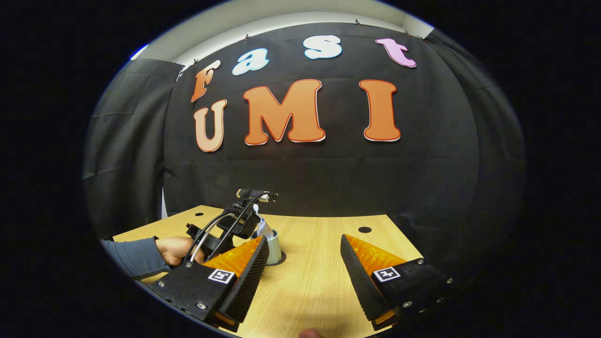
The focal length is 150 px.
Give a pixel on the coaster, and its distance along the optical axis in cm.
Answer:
[283,257], 36.1 cm

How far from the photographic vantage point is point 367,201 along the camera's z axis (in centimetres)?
59.7

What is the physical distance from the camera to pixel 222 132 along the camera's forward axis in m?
0.672

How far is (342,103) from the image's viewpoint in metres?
0.523

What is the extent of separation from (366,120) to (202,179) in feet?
3.073

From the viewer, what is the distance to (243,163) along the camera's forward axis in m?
0.682

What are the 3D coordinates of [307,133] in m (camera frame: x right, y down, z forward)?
(0.022, -0.184, 0.578)

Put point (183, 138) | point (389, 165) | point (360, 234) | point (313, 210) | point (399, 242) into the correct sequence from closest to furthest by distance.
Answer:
point (399, 242) → point (360, 234) → point (389, 165) → point (313, 210) → point (183, 138)

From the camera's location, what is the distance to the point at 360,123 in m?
0.526

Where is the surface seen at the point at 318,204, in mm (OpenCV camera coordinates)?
(74, 154, 648)

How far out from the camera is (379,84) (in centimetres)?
46.4

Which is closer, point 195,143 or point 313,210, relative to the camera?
point 313,210

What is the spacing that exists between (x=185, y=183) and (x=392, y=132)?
1.203 meters

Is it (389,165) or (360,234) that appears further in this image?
(389,165)

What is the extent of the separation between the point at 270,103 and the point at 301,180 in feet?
1.335

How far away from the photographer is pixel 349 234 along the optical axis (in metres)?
0.467

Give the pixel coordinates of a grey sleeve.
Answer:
(134, 256)

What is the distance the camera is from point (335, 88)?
0.514 m

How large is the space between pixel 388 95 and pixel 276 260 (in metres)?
0.774
